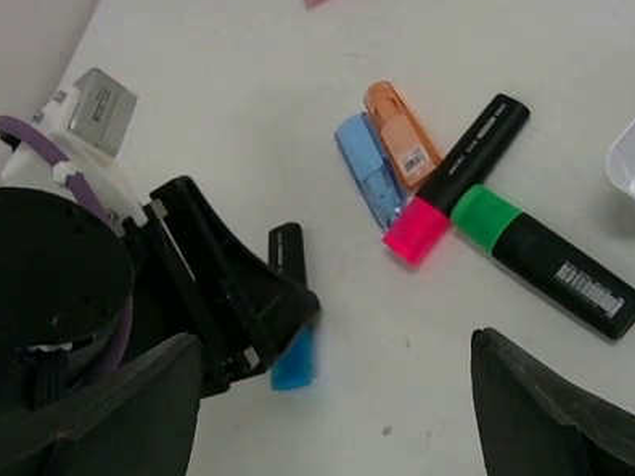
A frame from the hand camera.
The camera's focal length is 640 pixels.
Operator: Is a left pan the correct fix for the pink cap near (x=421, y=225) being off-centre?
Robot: no
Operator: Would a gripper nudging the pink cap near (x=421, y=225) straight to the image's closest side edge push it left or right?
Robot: right
